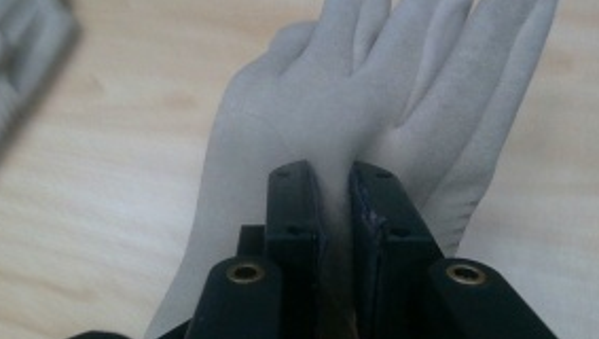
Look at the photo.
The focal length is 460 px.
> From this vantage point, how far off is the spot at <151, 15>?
Its depth is about 24.8 centimeters.
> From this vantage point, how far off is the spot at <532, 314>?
Its depth is about 6.1 centimeters.
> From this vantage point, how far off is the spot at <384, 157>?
Its depth is about 12.3 centimeters.
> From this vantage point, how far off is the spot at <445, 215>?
Its depth is about 12.9 centimeters.
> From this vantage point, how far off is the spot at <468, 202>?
Its depth is about 13.0 centimeters.
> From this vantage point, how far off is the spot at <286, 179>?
Its depth is about 9.8 centimeters.
